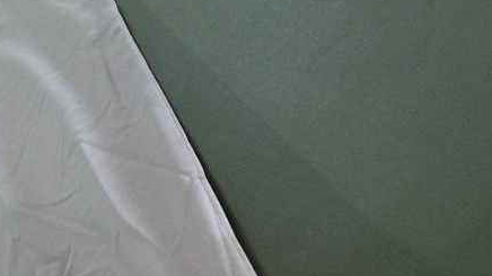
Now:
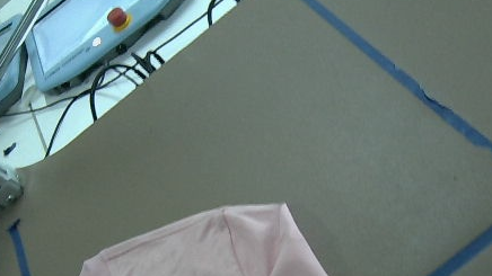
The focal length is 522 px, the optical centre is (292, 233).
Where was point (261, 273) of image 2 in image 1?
out of view
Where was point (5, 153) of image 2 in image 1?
out of view
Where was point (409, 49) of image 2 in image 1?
out of view
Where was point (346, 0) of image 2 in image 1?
out of view
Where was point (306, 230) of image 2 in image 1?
out of view
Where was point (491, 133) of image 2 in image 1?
out of view
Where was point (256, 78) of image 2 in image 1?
out of view
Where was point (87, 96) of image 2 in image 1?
out of view
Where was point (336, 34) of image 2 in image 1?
out of view
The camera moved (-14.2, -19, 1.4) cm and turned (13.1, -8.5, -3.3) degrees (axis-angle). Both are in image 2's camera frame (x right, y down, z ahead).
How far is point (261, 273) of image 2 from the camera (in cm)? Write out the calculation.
Match in image 1: out of view, so can't triangulate
Depth ≈ 41.7 cm
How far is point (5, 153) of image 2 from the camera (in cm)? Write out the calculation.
Match in image 1: out of view, so can't triangulate
Depth ≈ 83.8 cm
